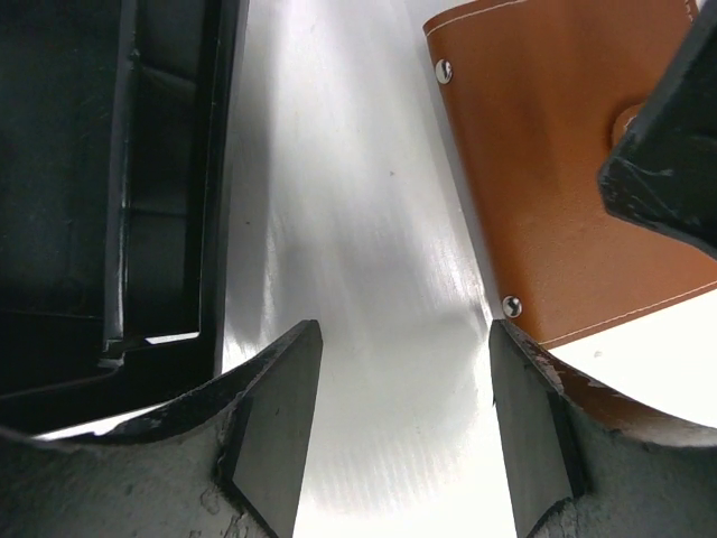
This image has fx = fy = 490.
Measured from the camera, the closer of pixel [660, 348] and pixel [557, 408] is pixel [557, 408].
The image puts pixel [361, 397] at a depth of 15.8 cm.
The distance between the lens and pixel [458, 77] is 13.7 cm.
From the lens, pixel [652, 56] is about 13.6 cm away.
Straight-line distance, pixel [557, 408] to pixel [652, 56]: 11.8 cm.
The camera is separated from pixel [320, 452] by 15.9 cm.
